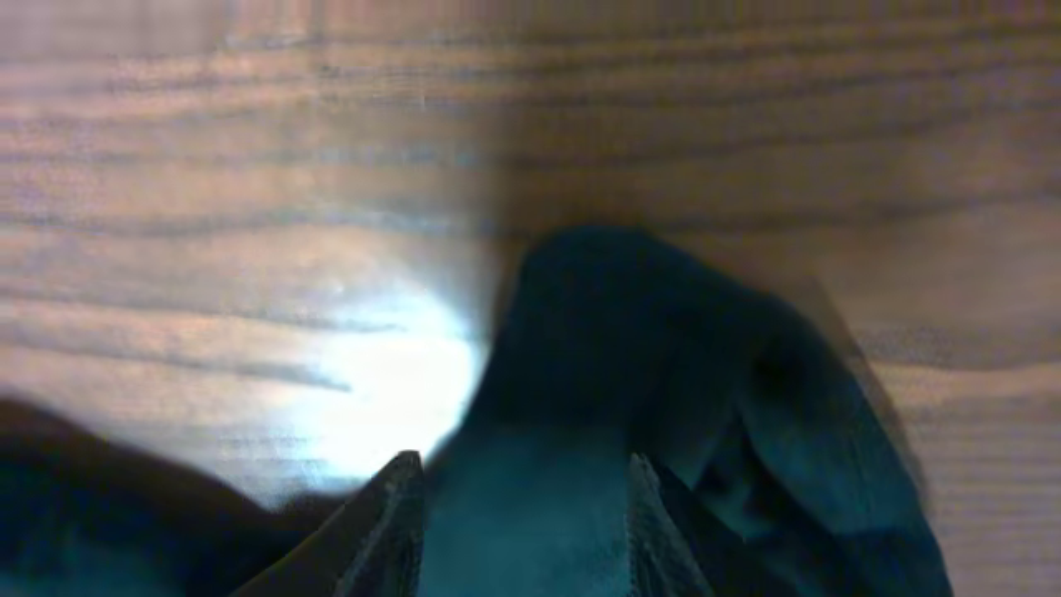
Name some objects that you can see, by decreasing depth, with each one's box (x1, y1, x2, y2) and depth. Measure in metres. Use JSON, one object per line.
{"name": "dark teal cloth", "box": [0, 459, 303, 597], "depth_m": 0.143}
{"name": "dark teal cloth", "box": [0, 227, 950, 597], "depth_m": 0.129}

